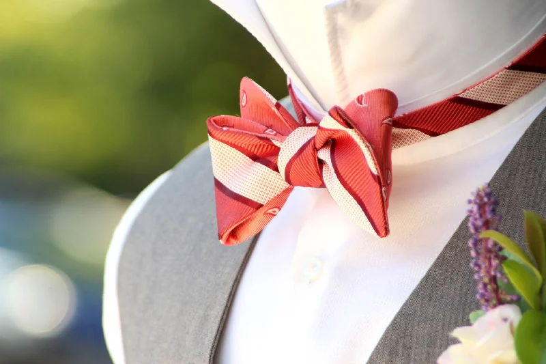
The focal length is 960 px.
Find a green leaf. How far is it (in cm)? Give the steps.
Location: (512, 249)
Opposite edges: (485, 230), (541, 274)
Span in pixels = √((541 - 485)² + (274 - 230)²) = 71 px
Physical span ≈ 3.6 cm
Distance from the camera = focal length × physical span / span in pixels = 960 × 3.6 / 71 = 48.7 cm
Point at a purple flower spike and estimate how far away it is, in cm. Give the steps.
Location: (486, 249)
Opposite edges: (479, 188), (493, 308)
Span in pixels = √((493 - 479)² + (308 - 188)²) = 121 px
Physical span ≈ 6.2 cm
Distance from the camera = focal length × physical span / span in pixels = 960 × 6.2 / 121 = 49.2 cm
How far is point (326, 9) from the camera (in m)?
0.683
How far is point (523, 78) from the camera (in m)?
0.709
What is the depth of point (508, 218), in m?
0.701
